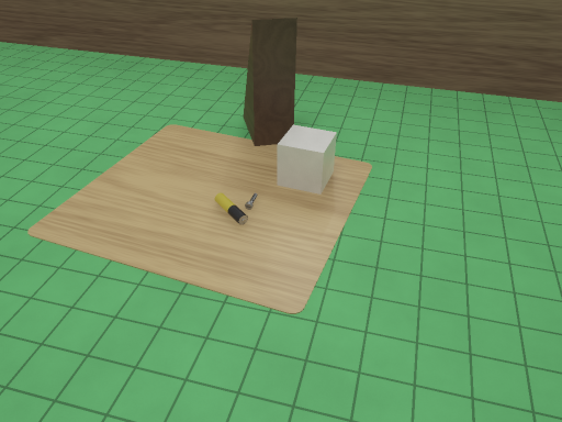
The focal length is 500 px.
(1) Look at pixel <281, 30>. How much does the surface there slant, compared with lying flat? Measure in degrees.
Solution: ~90 deg
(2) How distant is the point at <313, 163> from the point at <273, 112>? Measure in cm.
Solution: ~10.8 centimetres
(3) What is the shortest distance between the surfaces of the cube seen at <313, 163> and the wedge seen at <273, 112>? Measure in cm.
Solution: ~4.8 centimetres
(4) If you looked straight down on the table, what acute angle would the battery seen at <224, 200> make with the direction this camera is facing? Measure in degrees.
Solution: ~36 deg
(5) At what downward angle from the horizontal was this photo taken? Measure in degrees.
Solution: ~35 deg
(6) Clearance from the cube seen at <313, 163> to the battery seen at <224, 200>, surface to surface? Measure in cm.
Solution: ~5.8 centimetres
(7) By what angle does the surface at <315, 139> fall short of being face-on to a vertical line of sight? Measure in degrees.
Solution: ~0 deg
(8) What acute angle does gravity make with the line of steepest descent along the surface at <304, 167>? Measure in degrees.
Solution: ~0 deg
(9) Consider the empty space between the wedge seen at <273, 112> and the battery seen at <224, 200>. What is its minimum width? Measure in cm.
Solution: ~11.4 centimetres
